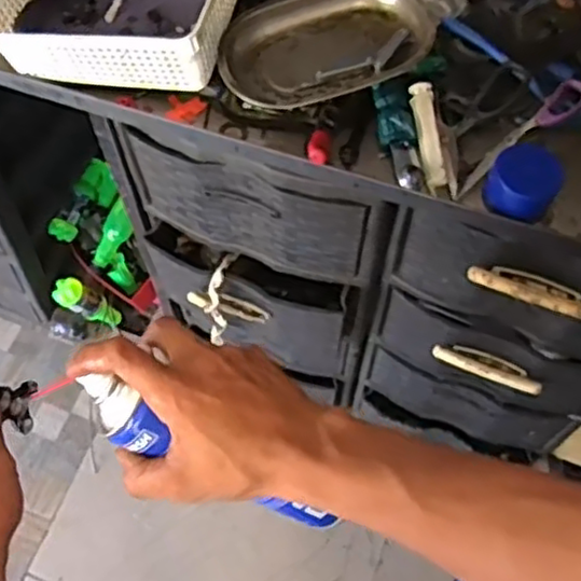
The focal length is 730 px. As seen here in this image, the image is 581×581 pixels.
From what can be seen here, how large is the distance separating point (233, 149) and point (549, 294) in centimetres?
37.1

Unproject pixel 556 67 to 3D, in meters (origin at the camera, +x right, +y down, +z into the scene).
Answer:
(0.286, -0.241, 0.782)

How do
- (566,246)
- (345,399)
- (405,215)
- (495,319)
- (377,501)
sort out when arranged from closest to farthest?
(377,501)
(566,246)
(405,215)
(495,319)
(345,399)

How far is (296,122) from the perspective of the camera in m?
0.761

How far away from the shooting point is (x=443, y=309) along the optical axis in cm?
92.8

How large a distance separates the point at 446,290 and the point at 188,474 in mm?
539

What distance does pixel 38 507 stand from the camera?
4.575 ft

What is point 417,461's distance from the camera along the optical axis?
428 mm

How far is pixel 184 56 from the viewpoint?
0.701 m

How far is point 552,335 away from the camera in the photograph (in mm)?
906

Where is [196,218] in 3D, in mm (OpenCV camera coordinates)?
(-123, -96, 952)

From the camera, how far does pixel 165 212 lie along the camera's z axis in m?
0.981

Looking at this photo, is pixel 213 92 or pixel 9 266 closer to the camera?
pixel 213 92

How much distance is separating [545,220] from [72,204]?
1.016 m

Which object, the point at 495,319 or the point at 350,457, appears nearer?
the point at 350,457

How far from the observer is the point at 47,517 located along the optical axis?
1.391 meters

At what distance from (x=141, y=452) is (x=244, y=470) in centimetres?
7.3

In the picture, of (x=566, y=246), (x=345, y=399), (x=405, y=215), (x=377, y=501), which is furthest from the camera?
(x=345, y=399)

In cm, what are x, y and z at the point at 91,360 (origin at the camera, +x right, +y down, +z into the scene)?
(-11.8, 4.1, 43.3)

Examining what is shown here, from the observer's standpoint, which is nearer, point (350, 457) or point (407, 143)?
point (350, 457)

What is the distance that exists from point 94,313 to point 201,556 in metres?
0.513

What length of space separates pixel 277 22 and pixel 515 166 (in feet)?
0.984

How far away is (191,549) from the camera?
53.58 inches
